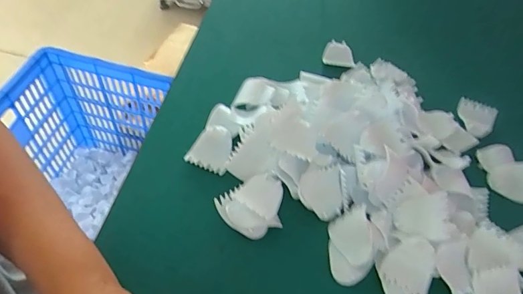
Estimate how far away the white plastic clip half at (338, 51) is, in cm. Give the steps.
Endpoints: (321, 56), (353, 57)
True size: about 4.1 cm
Size in pixels = sqrt((353 - 321)^2 + (57 - 56)^2) = 32 px
Focal length: about 380 px
Distance = focal length * true size / size in pixels = 380 * 4.1 / 32 = 48.7 cm
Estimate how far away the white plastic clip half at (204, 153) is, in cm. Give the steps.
Endpoints: (221, 126), (203, 168)
True size: about 4.4 cm
Size in pixels = sqrt((221 - 203)^2 + (168 - 126)^2) = 46 px
Distance = focal length * true size / size in pixels = 380 * 4.4 / 46 = 36.3 cm
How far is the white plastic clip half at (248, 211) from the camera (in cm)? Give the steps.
Endpoints: (219, 215), (281, 183)
True size: about 6.1 cm
Size in pixels = sqrt((281 - 219)^2 + (215 - 183)^2) = 70 px
Distance = focal length * true size / size in pixels = 380 * 6.1 / 70 = 33.1 cm
